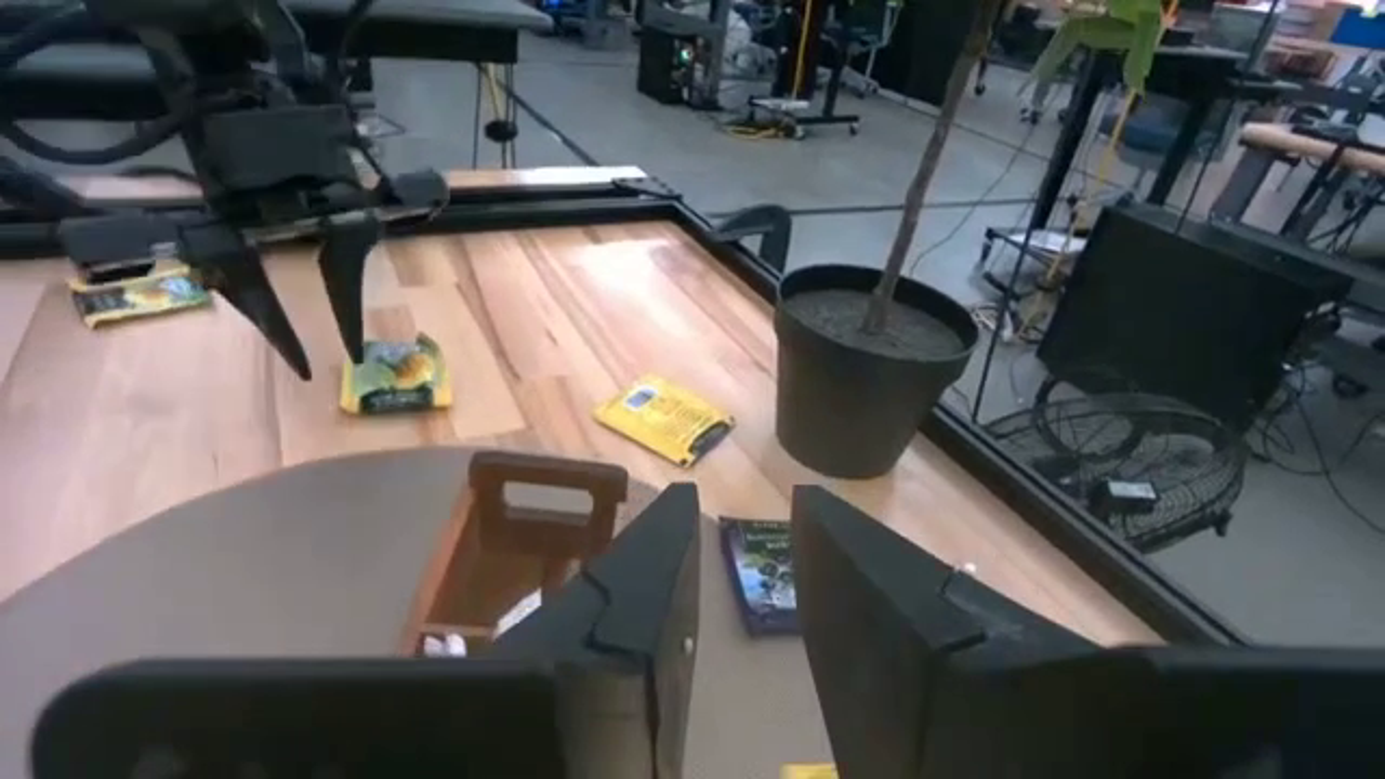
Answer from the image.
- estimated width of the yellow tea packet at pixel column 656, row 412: 7 centimetres
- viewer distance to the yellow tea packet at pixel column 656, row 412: 46 centimetres
